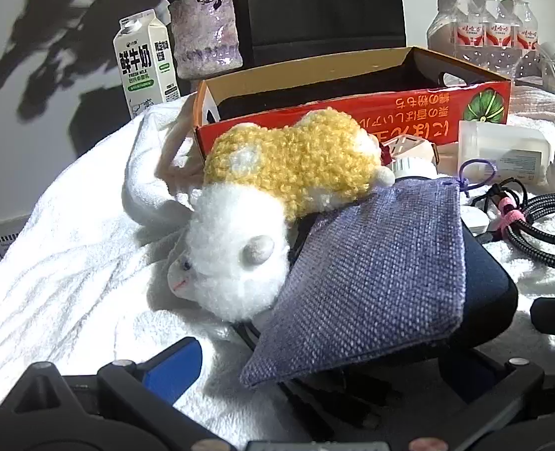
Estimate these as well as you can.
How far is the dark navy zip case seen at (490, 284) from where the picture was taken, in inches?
About 4.5 inches from the camera.

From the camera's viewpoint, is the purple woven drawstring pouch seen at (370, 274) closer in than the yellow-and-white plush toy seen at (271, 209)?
Yes.

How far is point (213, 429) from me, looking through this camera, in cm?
Around 13.9 centimeters.

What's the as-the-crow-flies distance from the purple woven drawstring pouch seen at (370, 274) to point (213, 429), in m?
~0.092 meters

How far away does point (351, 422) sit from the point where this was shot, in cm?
Around 12.7 centimeters.

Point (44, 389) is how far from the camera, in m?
Close to 0.077 meters.

